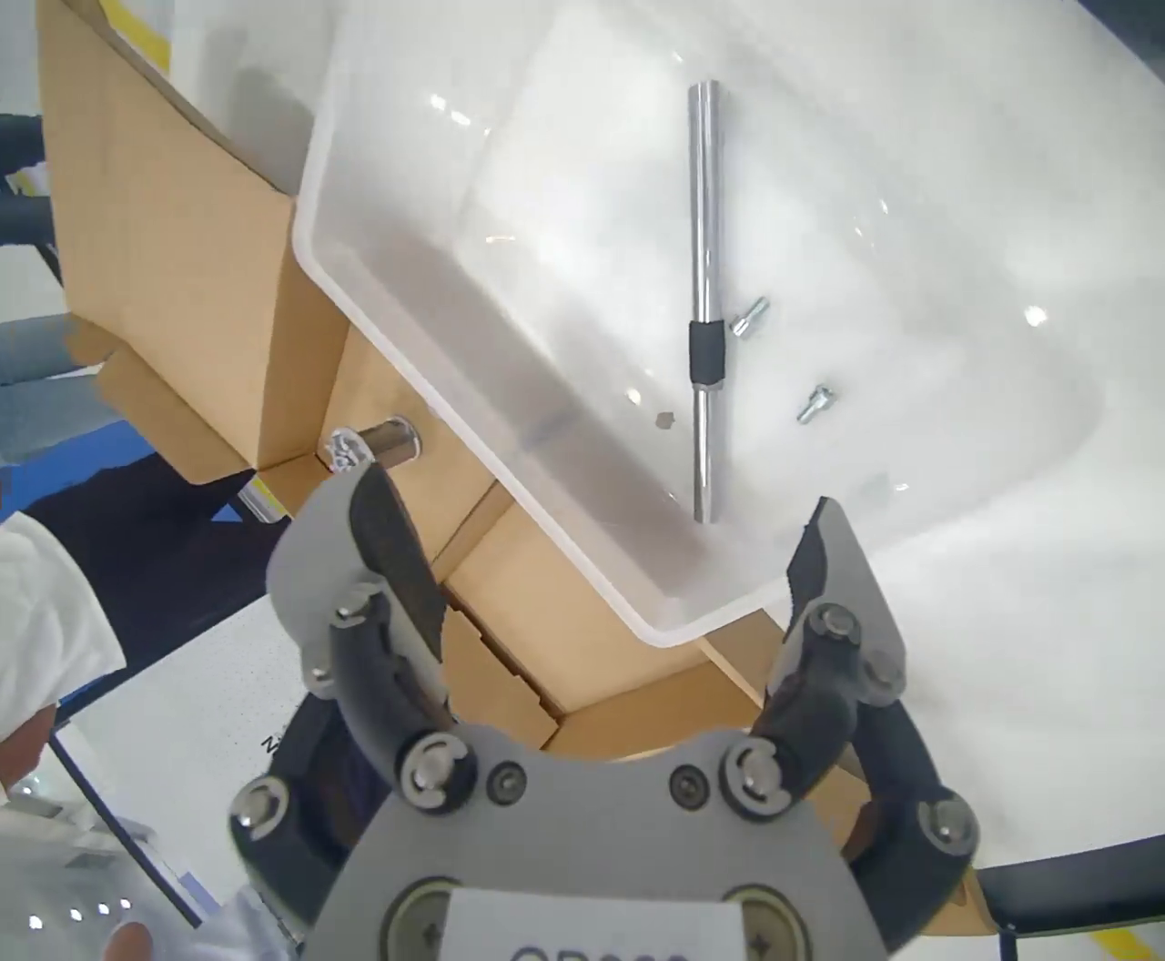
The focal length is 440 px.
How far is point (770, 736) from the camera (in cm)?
6.7
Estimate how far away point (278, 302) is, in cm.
30.6
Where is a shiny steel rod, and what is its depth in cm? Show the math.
Pixel: (704, 271)
Edge pixels: (707, 82), (707, 524)
Apparent size = 524 - 82 = 442 px
True size ≈ 22.3 cm
Depth = focal length · true size / apparent size = 440 · 22.3 / 442 = 22.2 cm
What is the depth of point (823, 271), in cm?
19.8
